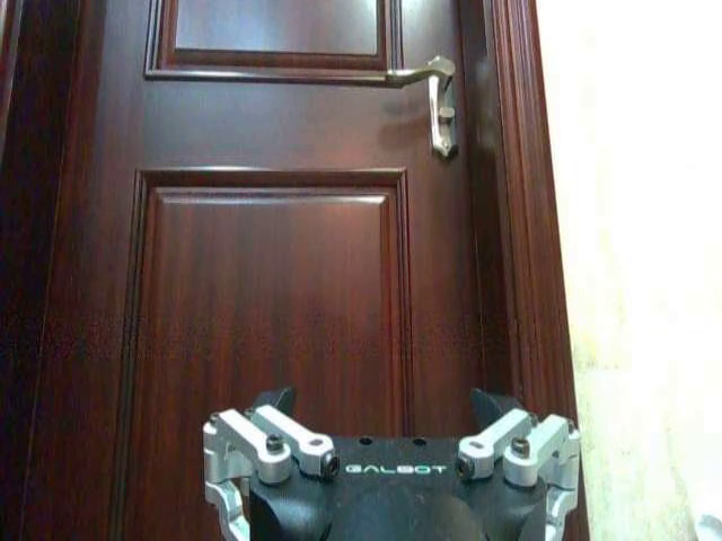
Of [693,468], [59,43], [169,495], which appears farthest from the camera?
[59,43]

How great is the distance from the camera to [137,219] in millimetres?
558

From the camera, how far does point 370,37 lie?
64.0cm

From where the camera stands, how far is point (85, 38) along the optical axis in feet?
1.957

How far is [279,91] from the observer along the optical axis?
0.611 metres

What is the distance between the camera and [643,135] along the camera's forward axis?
505 millimetres

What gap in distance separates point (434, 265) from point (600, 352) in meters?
0.240

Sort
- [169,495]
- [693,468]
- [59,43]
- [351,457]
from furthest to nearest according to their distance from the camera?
[59,43] → [169,495] → [693,468] → [351,457]

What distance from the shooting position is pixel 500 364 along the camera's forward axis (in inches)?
19.85

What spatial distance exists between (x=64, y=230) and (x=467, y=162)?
2.069ft

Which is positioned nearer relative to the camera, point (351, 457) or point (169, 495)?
point (351, 457)

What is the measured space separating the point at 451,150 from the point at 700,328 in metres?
0.381

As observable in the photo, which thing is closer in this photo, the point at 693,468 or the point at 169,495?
the point at 693,468

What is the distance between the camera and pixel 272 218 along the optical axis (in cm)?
57.8

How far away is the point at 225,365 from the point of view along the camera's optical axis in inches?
21.26

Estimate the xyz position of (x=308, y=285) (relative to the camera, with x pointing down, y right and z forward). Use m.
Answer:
(0.014, -0.089, 0.566)

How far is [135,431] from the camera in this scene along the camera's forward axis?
0.516 m

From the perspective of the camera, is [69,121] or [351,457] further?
[69,121]

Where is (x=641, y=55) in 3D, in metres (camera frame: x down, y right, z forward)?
(-0.235, 0.395, 0.522)

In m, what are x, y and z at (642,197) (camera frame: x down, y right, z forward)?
(-0.077, 0.374, 0.491)

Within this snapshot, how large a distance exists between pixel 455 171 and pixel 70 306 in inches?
23.89

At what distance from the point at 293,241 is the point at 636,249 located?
18.93 inches

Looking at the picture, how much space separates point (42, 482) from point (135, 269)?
24.1cm
